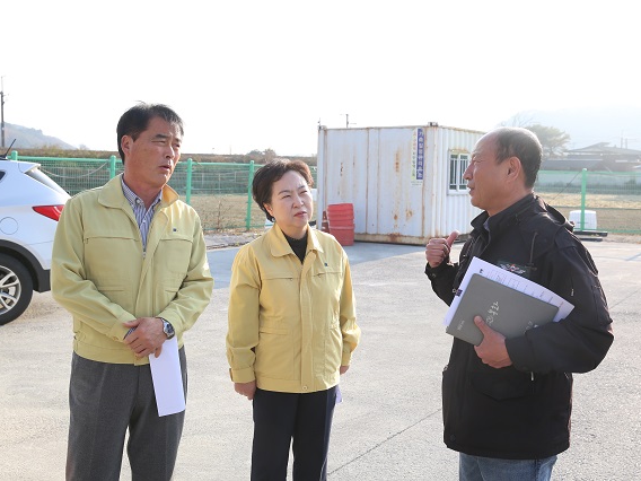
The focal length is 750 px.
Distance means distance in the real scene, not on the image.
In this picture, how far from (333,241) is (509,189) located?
1.11 metres

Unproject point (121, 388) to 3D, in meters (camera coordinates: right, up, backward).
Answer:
(-0.80, -0.60, -3.04)

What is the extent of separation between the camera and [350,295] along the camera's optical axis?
11.9 feet

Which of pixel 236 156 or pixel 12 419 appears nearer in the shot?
pixel 12 419

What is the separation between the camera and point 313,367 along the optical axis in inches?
129

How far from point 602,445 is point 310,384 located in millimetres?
2424

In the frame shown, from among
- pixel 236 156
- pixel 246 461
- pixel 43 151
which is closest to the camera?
pixel 246 461

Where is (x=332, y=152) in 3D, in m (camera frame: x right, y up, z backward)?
(0.28, 2.04, -17.44)

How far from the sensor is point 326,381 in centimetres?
333

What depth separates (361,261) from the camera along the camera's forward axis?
13765 mm

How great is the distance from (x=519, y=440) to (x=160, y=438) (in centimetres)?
148

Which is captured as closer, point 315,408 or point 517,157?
point 517,157

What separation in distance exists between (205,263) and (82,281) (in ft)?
2.04

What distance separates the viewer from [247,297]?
332cm

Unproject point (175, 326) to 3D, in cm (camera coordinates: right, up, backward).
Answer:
(-60, -35, -309)

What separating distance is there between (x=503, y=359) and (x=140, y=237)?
1556mm

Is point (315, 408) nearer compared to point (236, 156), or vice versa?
point (315, 408)

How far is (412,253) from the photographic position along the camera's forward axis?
1510 cm

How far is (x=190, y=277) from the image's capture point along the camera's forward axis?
332cm

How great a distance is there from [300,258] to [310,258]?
0.07m

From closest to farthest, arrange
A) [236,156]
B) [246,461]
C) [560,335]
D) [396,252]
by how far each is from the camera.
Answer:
[560,335] < [246,461] < [396,252] < [236,156]

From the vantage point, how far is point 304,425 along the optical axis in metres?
3.34

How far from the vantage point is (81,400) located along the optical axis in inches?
120
